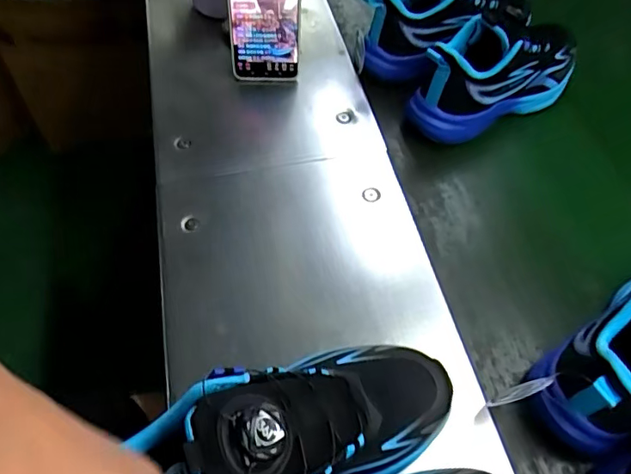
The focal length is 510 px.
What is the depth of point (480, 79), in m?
0.52
